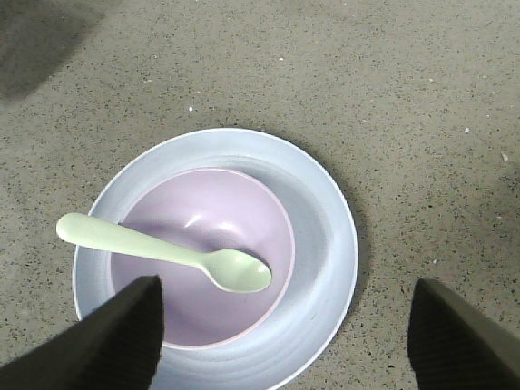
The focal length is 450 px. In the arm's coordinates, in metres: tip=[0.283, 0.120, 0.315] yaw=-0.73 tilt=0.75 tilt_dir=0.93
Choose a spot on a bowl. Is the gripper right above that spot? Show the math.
Bowl: at (204, 209)
Going straight down, the gripper lands at: (308, 351)
Error right in the picture ≈ -0.087 m
Error up in the picture ≈ 0.112 m
Picture right, in the arm's axes = (cos(yaw), sin(yaw)) = (cos(-0.73), sin(-0.73)) = (0.745, -0.667)
Picture up, in the arm's axes = (-sin(yaw), cos(yaw)) = (0.667, 0.745)
Move = error right · picture right + error up · picture up = -0.087 · (0.745, -0.667) + 0.112 · (0.667, 0.745) = (0.010, 0.141) m
Target = tip + move = (0.283, 0.120) + (0.010, 0.141) = (0.293, 0.261) m
Length of the move = √(0.010² + 0.141²) = 0.141 m
Lined up (within 0.02 m)? 0.141 ≥ 0.02, so no
